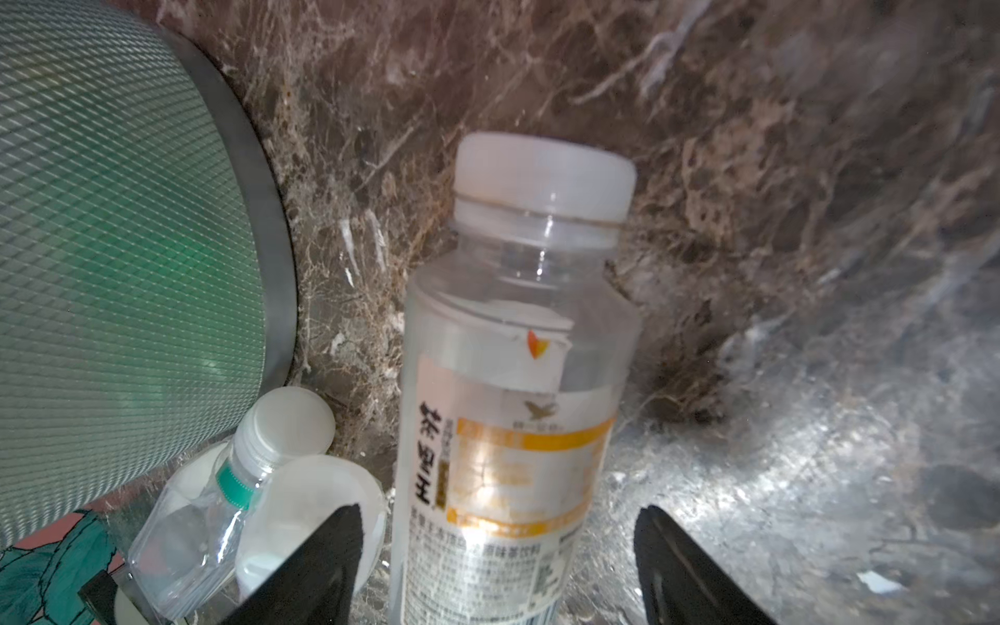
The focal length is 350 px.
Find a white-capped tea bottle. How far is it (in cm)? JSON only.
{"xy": [514, 379], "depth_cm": 6.6}
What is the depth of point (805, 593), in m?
0.10
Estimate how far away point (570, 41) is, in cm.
9.7
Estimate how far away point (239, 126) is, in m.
0.16
